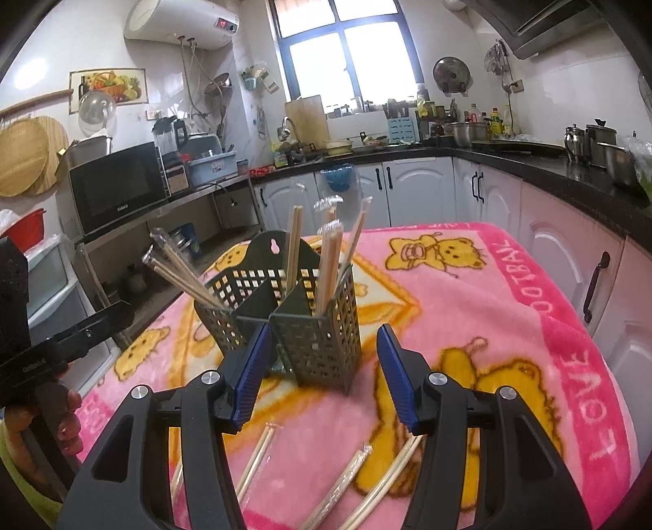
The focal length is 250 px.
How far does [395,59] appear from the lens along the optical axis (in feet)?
4.771

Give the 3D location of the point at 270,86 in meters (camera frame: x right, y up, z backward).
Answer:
(-0.464, 1.512, -1.698)

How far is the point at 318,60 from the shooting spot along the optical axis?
5.321 ft

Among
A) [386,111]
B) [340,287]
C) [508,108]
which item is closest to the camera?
[340,287]

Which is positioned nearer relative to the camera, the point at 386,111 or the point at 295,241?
the point at 295,241

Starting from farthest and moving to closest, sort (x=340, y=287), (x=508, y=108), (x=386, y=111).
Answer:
(x=386, y=111) → (x=508, y=108) → (x=340, y=287)

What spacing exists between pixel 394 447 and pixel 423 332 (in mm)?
160

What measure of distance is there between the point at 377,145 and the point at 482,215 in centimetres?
93.0

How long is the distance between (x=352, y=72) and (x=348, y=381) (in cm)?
218.3

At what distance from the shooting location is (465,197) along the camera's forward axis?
1081 millimetres

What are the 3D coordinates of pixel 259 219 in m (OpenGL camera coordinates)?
(-0.448, 0.304, -1.631)

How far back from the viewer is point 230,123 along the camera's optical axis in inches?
63.91

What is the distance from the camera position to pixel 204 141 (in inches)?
52.38

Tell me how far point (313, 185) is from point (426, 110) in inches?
39.45

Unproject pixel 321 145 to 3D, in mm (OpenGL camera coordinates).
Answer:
(-35, 931, -1803)

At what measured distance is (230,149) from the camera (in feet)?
4.504

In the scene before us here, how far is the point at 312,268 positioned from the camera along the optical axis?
0.886ft

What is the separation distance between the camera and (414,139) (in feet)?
5.237

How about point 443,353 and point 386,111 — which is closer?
point 443,353

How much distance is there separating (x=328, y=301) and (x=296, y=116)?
198.3 centimetres

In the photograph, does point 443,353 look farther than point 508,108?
No

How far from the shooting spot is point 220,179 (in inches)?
52.66

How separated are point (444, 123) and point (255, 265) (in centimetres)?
177.7
